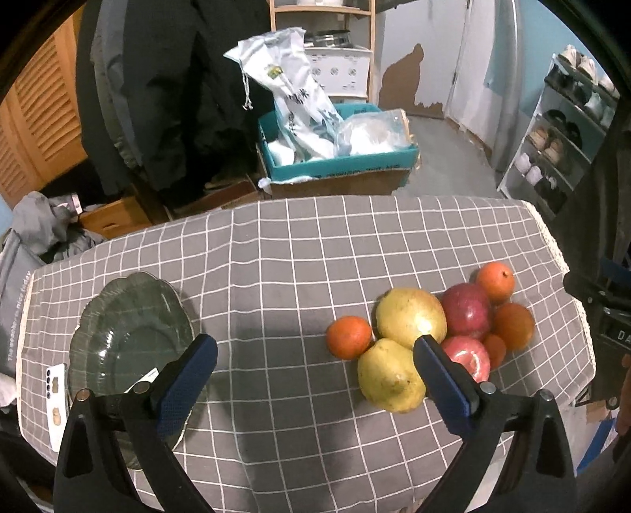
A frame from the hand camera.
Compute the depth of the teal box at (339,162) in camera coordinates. 18.4 in
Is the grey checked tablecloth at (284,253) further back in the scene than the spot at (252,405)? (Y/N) Y
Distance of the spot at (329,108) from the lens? 21.5 in
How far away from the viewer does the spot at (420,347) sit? 3.8 in
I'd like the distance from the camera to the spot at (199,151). 21.5 in
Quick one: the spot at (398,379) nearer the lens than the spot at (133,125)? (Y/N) Y
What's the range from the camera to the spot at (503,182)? 37.7 in
